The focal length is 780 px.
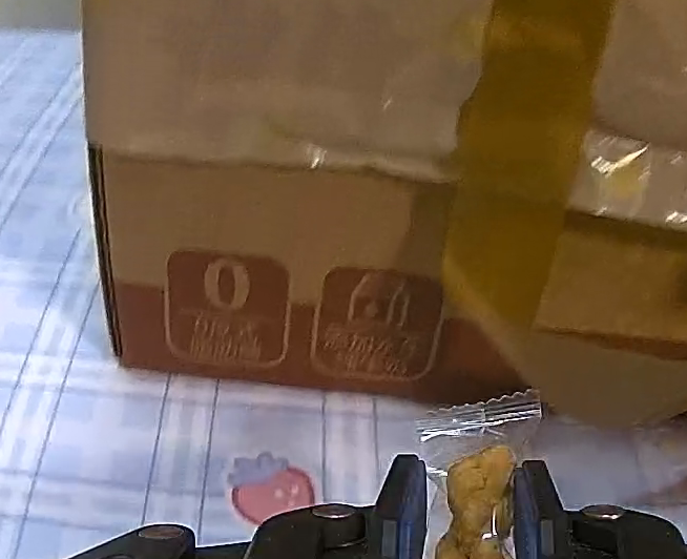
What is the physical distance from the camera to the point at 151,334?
261 mm

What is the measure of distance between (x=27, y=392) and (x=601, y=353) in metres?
0.20

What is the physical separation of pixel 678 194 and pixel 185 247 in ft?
0.49

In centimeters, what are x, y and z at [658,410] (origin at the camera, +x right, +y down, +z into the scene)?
(11.1, 4.8, 25.7)

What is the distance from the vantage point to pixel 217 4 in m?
0.19

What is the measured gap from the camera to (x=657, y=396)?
0.25 meters

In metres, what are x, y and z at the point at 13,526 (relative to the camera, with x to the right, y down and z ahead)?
(-0.103, 0.074, 0.211)

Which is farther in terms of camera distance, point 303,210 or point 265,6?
point 303,210

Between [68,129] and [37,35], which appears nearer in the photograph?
[68,129]

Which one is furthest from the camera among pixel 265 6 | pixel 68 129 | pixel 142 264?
pixel 68 129

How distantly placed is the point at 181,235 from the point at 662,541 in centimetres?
18.0

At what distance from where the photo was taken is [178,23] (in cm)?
19.1

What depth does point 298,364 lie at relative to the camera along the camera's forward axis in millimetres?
264

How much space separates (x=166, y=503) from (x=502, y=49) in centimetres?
16.2

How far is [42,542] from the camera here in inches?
8.22

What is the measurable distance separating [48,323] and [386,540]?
21.6 centimetres

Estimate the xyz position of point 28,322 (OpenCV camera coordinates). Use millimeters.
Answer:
(-121, 16, 278)

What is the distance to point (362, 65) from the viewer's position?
0.20 m

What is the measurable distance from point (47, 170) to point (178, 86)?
7.28 inches

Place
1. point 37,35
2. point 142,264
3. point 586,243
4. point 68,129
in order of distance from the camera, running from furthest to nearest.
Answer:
point 37,35
point 68,129
point 142,264
point 586,243

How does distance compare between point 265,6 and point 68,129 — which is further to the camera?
point 68,129

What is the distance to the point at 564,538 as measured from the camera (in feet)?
0.32

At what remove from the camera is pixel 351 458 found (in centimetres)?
24.4
